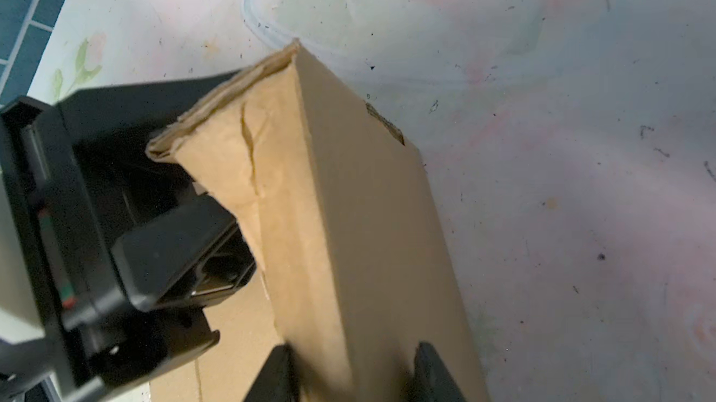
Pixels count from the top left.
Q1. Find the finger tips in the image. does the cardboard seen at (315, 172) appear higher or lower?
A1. Higher.

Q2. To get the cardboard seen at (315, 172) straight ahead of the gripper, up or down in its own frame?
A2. Up.

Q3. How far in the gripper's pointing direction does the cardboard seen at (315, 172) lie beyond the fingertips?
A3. 0.4 inches.

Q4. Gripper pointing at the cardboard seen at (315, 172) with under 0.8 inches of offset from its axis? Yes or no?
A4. No.

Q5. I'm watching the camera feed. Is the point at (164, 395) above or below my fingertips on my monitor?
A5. Below.

